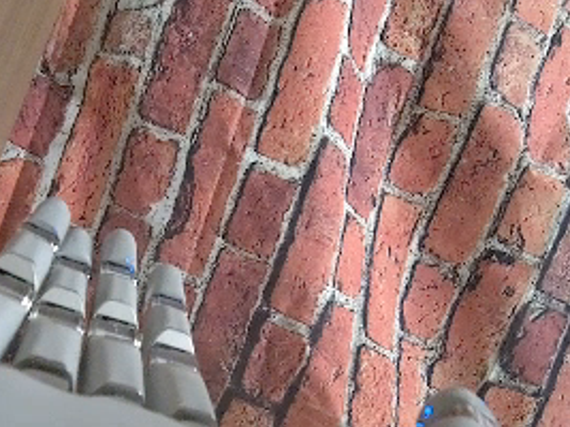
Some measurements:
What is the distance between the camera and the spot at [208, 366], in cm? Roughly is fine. Approx. 54 centimetres
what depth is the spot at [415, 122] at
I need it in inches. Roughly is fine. Approx. 27 inches
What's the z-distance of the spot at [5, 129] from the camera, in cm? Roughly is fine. Approx. 45 centimetres
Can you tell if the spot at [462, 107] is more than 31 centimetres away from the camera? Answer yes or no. Yes
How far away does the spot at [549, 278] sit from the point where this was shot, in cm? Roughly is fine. Approx. 68 centimetres
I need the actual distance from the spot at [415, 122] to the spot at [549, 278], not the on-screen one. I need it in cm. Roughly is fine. Approx. 24 centimetres
